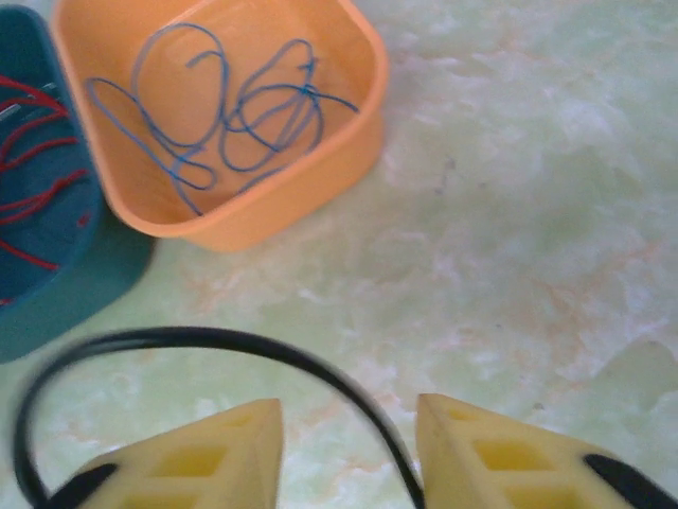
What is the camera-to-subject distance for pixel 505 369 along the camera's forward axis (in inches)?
8.14

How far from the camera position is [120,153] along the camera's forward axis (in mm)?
244

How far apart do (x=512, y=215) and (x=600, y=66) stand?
4.37 inches

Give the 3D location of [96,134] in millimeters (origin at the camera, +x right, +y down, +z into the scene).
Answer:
(-141, -70, 235)

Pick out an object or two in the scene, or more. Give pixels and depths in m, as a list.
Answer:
- tabletop [509, 212]: 0.231 m
- orange tray [355, 127]: 0.194 m

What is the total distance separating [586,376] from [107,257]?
25.8cm

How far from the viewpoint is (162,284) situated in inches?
10.58

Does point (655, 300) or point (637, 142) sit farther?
point (637, 142)

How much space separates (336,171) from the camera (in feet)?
0.72

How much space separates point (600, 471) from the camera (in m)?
0.06

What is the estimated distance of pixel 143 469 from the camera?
0.06 m

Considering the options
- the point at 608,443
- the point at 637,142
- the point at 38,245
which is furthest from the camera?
the point at 38,245

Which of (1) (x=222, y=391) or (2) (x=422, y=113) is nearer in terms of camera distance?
(1) (x=222, y=391)

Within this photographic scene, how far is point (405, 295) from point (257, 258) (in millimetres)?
94

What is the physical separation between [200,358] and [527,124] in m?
0.24

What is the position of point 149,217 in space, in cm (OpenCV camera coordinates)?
(-10.2, -2.0, 21.8)

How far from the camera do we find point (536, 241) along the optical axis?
8.78 inches

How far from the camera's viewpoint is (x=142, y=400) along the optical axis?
9.70 inches
